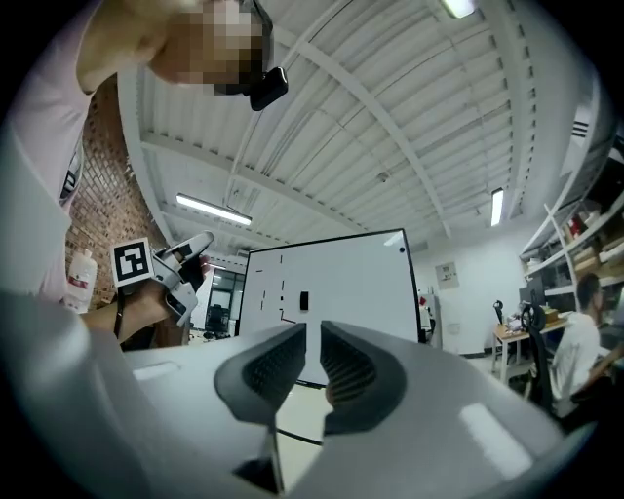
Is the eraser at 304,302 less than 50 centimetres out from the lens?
No
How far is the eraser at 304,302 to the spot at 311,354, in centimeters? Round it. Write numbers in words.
Thirty-one centimetres
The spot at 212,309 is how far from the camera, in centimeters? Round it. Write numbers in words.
Three hundred eighty-seven centimetres
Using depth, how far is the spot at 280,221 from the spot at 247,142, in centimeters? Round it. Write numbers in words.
One hundred seventy-five centimetres
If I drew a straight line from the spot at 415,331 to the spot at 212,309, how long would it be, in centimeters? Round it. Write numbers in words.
Five hundred sixteen centimetres
